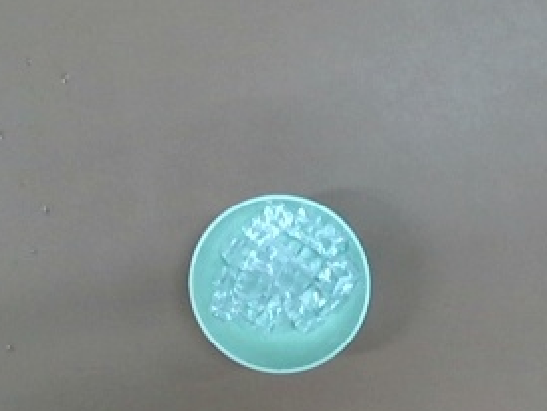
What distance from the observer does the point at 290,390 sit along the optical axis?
623mm

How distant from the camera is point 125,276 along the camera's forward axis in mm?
636

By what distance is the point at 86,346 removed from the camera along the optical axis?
64.4cm

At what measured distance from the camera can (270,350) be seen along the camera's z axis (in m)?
0.596

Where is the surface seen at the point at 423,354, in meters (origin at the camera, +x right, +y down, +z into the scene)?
(0.121, 0.120, 0.607)

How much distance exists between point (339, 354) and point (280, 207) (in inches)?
5.19

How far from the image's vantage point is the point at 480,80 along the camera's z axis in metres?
0.588

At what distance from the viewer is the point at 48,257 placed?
0.644m

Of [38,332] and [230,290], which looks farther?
[38,332]

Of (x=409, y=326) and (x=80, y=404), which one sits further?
(x=80, y=404)

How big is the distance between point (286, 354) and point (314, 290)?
5.4cm

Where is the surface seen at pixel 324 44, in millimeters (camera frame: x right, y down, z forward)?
(41, -124, 603)

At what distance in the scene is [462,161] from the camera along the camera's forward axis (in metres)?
0.594

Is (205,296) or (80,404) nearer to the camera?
(205,296)

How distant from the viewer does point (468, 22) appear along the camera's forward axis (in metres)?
0.587

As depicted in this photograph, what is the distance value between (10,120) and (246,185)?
0.635ft

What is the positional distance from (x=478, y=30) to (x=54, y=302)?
40.2 centimetres

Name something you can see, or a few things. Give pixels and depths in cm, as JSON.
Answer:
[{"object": "pale green bowl", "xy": [203, 292], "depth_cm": 59.1}]
